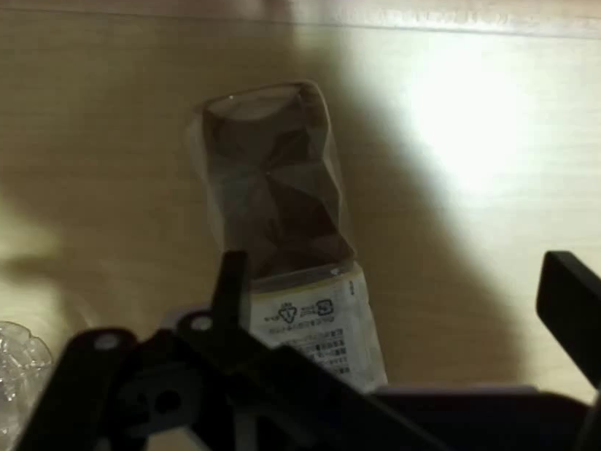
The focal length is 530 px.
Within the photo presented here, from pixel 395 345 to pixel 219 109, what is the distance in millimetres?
153

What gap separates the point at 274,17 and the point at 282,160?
10.8cm

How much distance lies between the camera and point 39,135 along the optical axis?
287 millimetres

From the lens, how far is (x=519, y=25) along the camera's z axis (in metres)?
0.269

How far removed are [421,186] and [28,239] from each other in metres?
0.213

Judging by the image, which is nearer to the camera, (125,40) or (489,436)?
(489,436)

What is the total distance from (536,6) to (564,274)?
0.588 feet

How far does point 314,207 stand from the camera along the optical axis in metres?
0.205

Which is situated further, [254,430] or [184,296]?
[184,296]

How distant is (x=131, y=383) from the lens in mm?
104

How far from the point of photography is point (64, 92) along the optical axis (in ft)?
0.933

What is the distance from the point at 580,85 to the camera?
26.9cm

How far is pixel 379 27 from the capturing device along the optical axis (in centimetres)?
27.3

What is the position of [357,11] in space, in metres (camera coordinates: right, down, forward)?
(0.029, -0.110, 0.273)

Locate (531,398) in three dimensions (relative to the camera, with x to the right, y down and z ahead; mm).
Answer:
(41, 31, 97)

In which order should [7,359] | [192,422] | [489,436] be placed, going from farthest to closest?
[7,359] > [192,422] > [489,436]

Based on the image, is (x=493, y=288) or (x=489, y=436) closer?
(x=489, y=436)

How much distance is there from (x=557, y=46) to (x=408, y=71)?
75mm

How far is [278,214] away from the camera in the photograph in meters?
0.205

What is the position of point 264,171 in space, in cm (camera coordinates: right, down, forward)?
(-1.4, -2.1, 20.7)

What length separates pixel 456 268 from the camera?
0.279 metres

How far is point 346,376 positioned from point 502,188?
13.6 centimetres

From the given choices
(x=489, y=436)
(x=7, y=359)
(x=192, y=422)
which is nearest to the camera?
(x=489, y=436)
